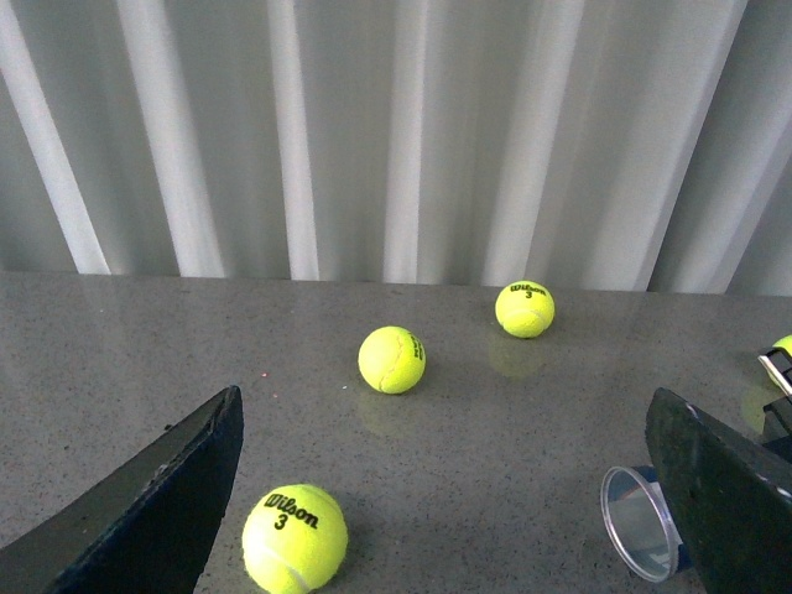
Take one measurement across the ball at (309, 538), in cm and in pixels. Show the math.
Real size ≈ 6.7 cm
Opposite edges: (241, 538), (347, 538)
Size in pixels = 347 − 241 = 106 px
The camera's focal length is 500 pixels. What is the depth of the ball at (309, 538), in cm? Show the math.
Depth = focal length × real size ÷ size in pixels = 500 × 6.7 ÷ 106 = 31.6 cm
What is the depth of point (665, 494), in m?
0.094
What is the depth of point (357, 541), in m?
0.367
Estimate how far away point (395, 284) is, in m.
0.714
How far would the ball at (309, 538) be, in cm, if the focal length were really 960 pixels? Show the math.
Depth = focal length × real size ÷ size in pixels = 960 × 6.7 ÷ 106 = 60.7 cm
